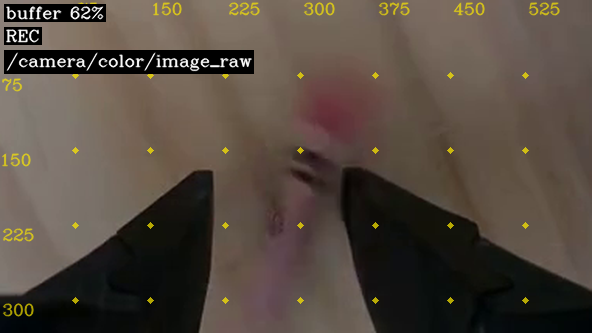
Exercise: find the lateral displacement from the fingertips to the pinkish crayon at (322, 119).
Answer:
Right 0.5 cm.
